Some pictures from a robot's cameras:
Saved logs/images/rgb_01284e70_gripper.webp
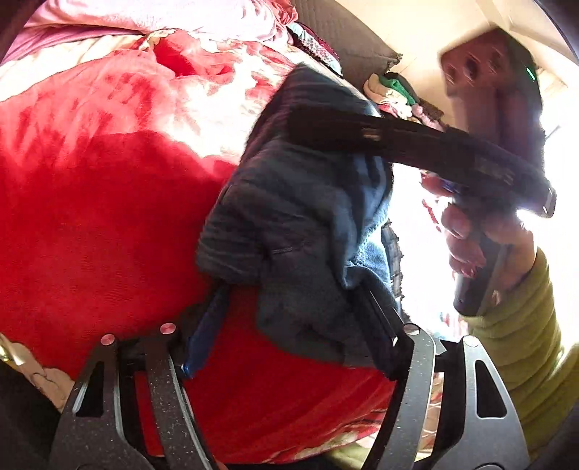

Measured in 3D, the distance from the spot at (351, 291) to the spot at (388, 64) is 235.7 centimetres.
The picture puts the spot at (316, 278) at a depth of 9.4 centimetres.
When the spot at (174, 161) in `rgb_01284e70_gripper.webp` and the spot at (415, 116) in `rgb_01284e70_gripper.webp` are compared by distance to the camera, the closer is the spot at (174, 161) in `rgb_01284e70_gripper.webp`.
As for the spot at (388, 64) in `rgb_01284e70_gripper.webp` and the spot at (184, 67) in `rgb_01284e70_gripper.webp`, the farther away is the spot at (388, 64) in `rgb_01284e70_gripper.webp`.
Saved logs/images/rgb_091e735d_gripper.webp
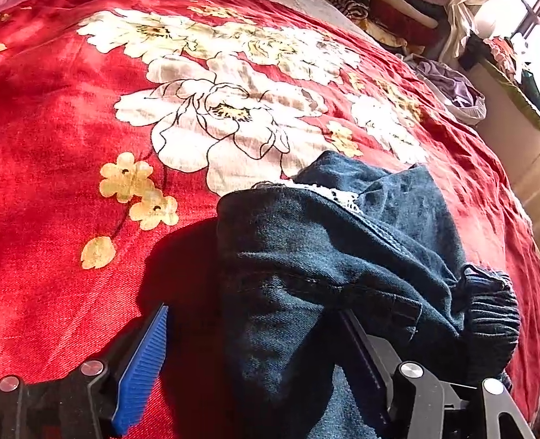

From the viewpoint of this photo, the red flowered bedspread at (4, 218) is 10.1 centimetres away.
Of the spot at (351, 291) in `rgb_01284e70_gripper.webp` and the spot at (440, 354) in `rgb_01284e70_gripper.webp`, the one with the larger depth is the spot at (351, 291) in `rgb_01284e70_gripper.webp`.
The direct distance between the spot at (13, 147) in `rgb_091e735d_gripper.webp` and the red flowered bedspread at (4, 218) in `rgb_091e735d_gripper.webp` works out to 4.9 centimetres.
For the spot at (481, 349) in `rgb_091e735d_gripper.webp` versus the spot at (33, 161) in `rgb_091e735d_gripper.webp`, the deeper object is the spot at (33, 161) in `rgb_091e735d_gripper.webp`.
